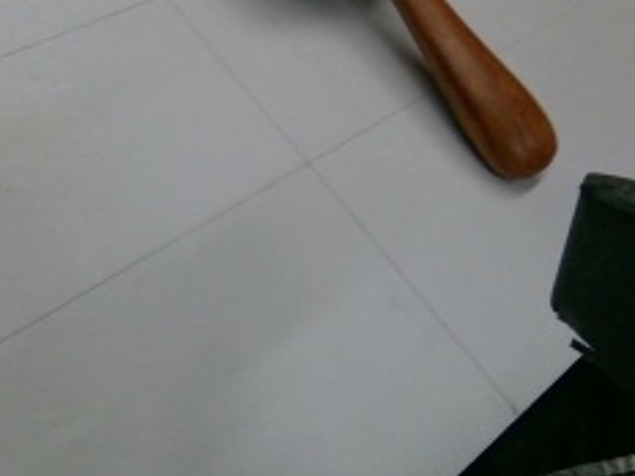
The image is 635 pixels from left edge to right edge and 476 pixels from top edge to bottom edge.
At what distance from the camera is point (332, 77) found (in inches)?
9.43

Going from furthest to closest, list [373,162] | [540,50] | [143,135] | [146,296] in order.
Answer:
[540,50] > [373,162] > [143,135] > [146,296]

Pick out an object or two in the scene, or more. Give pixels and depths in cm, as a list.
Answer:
- brush (428, 15): 23.7 cm

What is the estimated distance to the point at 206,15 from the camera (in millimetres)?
235

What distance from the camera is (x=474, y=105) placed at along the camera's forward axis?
0.761ft

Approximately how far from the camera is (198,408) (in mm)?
167

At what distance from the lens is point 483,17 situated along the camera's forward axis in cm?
28.1

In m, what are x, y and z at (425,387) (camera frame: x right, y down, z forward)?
(0.033, 0.047, 0.193)

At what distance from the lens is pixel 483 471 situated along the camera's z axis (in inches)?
7.43

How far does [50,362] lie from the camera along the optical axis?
15.9 cm

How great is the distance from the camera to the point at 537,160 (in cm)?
23.3

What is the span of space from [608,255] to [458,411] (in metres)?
0.118

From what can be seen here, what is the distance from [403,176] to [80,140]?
11.7 centimetres

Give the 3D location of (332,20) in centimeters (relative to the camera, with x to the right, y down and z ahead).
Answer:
(0.5, -9.1, 25.4)

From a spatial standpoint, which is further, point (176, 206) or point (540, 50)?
point (540, 50)

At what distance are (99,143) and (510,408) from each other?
0.160m

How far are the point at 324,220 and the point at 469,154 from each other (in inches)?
2.75

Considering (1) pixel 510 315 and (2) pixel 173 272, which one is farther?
(1) pixel 510 315
